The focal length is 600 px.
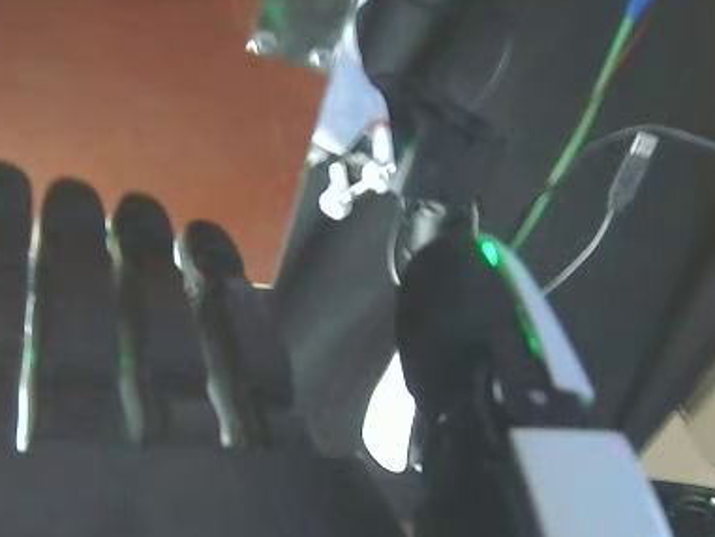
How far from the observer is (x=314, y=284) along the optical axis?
976mm

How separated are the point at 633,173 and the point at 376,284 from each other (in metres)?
0.606

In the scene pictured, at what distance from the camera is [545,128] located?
0.928 metres

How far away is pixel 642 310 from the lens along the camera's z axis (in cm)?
116.1

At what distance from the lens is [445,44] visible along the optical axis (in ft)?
2.790

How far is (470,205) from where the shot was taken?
17.73 inches

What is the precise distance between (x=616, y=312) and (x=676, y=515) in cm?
75.2

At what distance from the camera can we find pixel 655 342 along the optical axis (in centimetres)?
120.7

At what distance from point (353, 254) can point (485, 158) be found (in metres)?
0.536

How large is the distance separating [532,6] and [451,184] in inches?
20.54

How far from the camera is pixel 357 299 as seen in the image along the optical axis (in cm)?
100.5

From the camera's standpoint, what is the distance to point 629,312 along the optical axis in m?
1.160

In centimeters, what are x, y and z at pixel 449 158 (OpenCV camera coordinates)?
(5.9, -7.1, 42.2)

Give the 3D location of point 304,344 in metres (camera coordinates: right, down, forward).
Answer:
(-0.090, 0.130, 1.024)

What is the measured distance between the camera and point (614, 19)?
868mm

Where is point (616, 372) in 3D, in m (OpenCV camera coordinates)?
(0.516, 0.209, 1.240)
